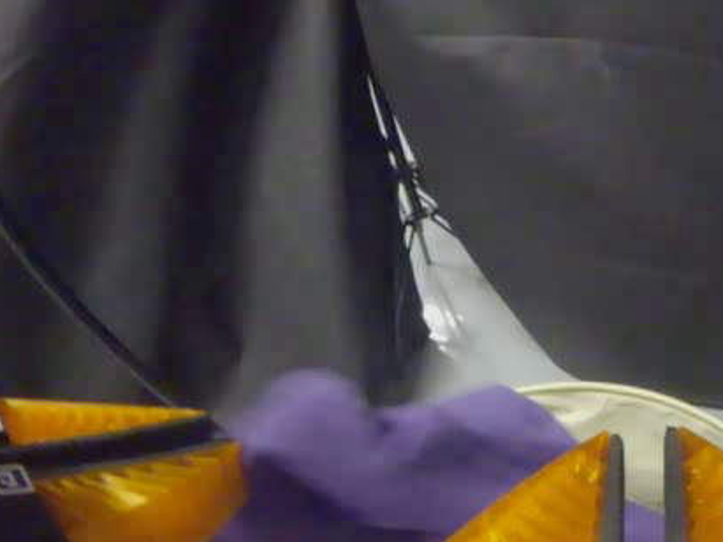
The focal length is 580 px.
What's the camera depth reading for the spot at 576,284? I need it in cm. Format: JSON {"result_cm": 76.4}
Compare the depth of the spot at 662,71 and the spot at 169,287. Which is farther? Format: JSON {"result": "spot at 169,287"}
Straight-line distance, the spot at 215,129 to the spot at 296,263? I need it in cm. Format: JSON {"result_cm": 23.5}
